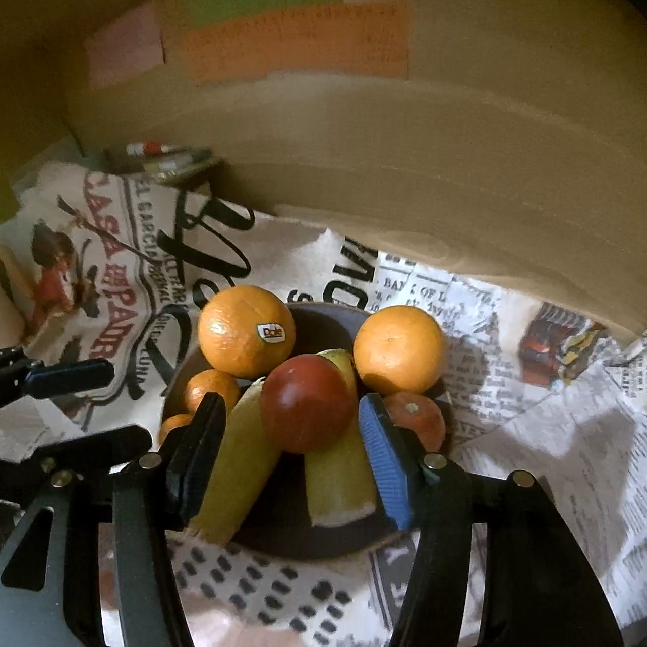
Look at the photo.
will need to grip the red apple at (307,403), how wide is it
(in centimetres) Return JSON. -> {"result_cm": 4.7}
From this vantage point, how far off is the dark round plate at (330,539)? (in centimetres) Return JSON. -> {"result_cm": 14.0}
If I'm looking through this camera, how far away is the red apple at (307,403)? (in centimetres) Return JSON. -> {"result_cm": 13.7}
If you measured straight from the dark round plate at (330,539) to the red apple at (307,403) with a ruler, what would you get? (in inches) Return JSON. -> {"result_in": 3.2}
